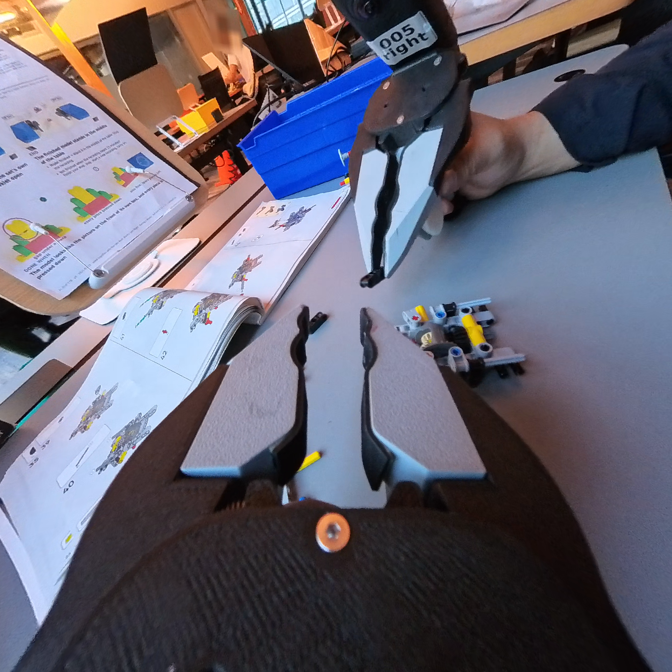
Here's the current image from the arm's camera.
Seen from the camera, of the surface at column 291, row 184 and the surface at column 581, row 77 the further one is the surface at column 291, row 184.
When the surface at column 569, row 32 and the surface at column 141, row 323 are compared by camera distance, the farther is the surface at column 569, row 32.
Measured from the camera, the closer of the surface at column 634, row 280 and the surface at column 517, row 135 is the surface at column 634, row 280.
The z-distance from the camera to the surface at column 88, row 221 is 39 cm.
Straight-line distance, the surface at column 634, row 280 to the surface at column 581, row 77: 19 cm.
